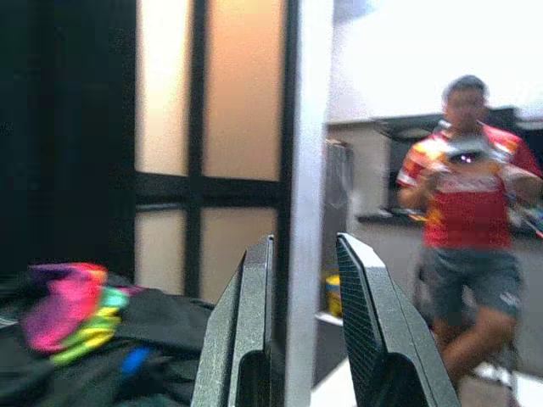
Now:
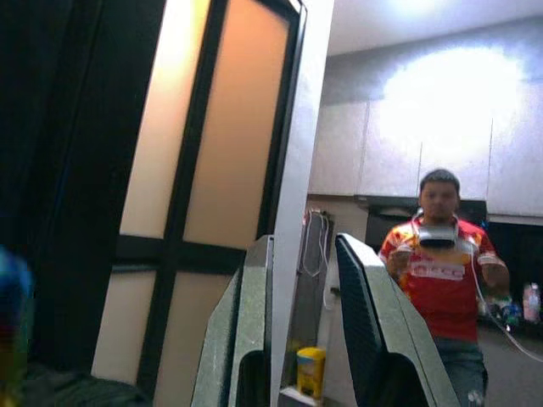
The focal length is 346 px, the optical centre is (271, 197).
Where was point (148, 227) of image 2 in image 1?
[168, 165]
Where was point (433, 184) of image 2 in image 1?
[459, 92]
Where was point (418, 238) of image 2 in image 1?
[445, 154]
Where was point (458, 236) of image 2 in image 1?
[488, 147]
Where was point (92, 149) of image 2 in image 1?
[96, 69]
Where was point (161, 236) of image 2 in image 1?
[184, 174]
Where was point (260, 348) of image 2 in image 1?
on the gripper
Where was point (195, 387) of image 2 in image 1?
on the gripper
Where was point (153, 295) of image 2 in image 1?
[184, 232]
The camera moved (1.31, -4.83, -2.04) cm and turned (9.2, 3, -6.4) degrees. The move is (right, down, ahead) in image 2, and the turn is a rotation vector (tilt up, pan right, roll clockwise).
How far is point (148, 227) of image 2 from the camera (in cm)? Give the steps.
Match in image 1: (168, 165)
Lens distortion: small
Without the rotation = (168, 165) rotated by (-9.2, -3, 6.4) degrees = (150, 208)
Parallax in y = 208 - 227 = -19 px
Pixels from centre = 208 - 197 = 11 px
Depth = (focal length · move down - pixels from centre · move ahead) / parallax = (346 · (-4.83) - 11 · (-2.04)) / (-19) = (-1671.18 - (-22.44)) / (-19) = -1648.74 / (-19) = 86.8 cm
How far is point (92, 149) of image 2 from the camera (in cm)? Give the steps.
Match in image 1: (96, 69)
Lens distortion: small
Without the rotation = (96, 69) rotated by (-9.2, -3, 6.4) degrees = (94, 108)
Parallax in y = 108 - 149 = -41 px
Pixels from centre = 108 - 197 = -89 px
Depth = (focal length · move down - pixels from centre · move ahead) / parallax = (346 · (-4.83) - (-89) · (-2.04)) / (-41) = (-1671.18 - 181.56) / (-41) = -1852.74 / (-41) = 45.2 cm
